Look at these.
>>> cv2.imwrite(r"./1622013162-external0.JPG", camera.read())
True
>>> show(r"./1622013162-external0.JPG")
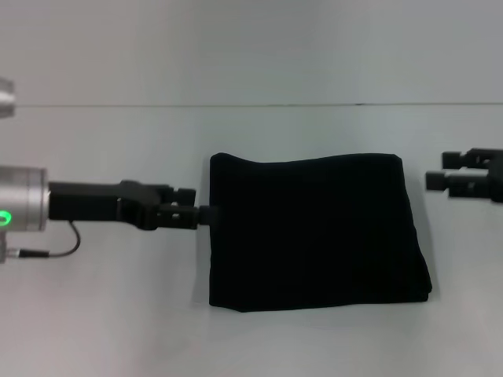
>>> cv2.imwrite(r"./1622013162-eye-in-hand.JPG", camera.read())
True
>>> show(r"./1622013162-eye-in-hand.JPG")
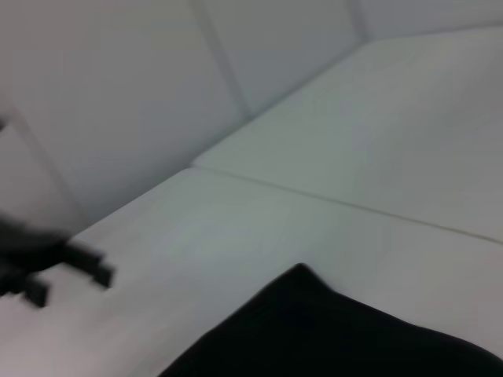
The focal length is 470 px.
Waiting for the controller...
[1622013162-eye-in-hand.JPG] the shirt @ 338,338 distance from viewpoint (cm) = 39.5
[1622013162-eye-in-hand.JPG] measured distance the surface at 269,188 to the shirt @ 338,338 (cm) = 34.5
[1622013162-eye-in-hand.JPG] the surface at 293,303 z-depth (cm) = 45.0
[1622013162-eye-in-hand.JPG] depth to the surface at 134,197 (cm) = 89.8
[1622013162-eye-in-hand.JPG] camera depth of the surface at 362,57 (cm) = 110.3
